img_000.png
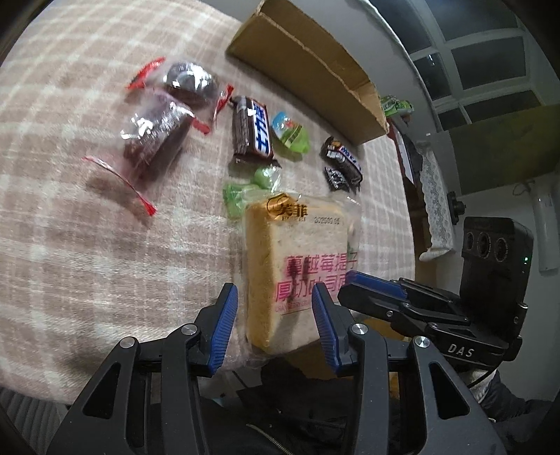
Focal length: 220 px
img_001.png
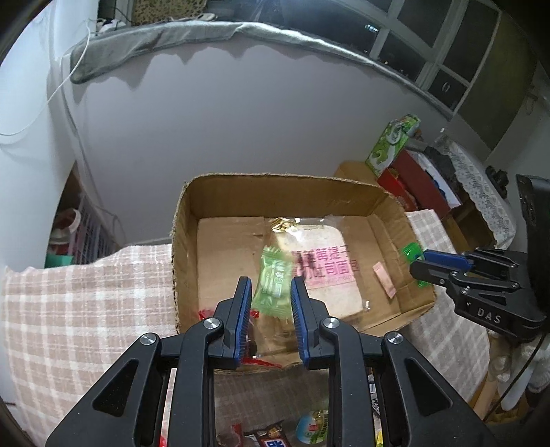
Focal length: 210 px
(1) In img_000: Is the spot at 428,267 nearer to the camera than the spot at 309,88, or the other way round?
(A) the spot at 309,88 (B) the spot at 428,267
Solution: A
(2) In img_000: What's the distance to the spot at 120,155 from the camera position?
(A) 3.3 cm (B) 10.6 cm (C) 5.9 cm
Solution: B
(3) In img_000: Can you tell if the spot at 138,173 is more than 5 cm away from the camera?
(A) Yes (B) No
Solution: A
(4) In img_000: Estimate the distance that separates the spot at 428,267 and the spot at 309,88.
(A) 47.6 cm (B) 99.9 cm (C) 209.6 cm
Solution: C
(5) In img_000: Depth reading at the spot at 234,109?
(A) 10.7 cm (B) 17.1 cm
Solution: B
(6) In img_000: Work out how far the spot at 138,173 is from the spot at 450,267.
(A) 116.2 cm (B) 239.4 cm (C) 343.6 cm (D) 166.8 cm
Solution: B
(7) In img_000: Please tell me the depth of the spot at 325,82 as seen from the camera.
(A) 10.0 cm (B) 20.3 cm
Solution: B
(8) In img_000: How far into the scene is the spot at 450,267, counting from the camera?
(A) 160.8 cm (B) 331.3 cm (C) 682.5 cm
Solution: A
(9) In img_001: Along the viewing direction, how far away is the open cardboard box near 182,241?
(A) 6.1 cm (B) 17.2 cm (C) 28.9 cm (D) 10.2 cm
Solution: B
